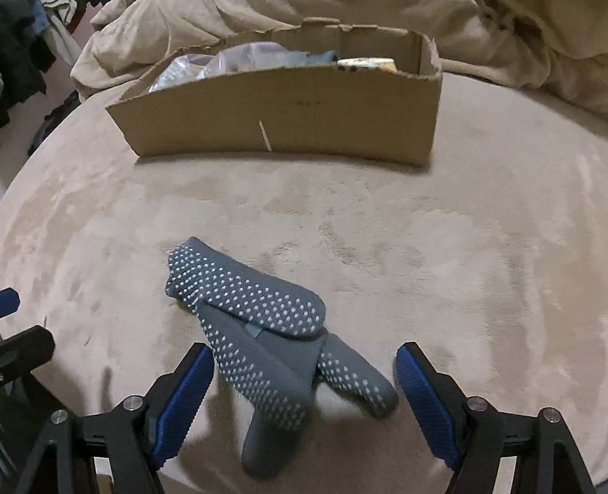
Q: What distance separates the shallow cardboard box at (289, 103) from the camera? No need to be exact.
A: Estimated at 0.16 m.
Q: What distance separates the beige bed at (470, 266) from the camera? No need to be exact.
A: Estimated at 0.14 m.
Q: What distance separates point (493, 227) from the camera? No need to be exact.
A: Estimated at 0.15 m.
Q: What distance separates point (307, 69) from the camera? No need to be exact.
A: Estimated at 0.13 m.
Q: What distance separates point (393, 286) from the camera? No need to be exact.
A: Estimated at 0.14 m.
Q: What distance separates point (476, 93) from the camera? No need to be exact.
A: Estimated at 0.25 m.
